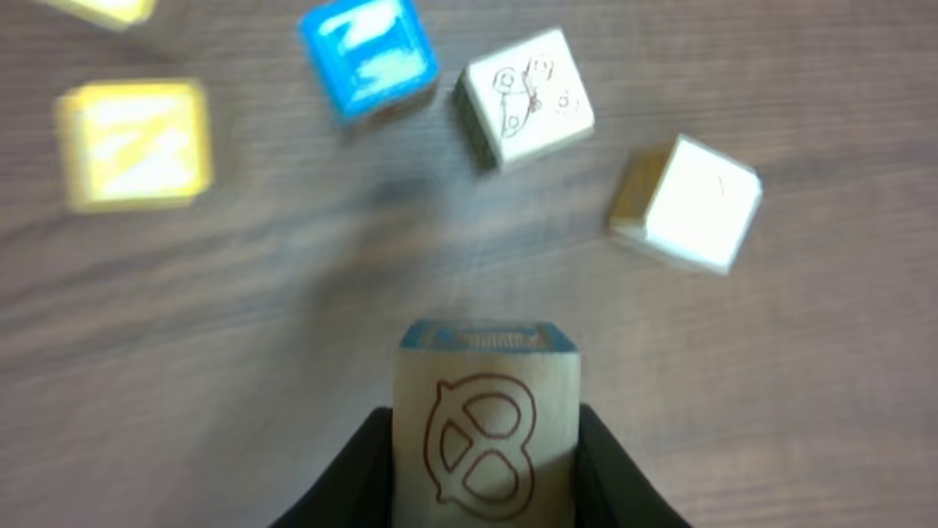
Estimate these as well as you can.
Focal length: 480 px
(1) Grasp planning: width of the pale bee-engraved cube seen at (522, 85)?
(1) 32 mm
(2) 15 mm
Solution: 1
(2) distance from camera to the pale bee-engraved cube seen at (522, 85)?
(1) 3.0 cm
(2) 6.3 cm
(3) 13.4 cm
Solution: 3
